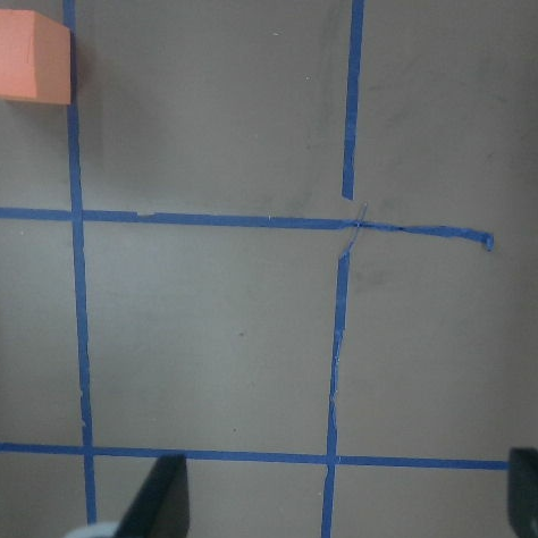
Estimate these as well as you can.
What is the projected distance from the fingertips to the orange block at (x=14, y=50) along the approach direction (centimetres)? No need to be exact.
26 centimetres

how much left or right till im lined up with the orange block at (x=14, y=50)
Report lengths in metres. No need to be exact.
left by 0.23 metres

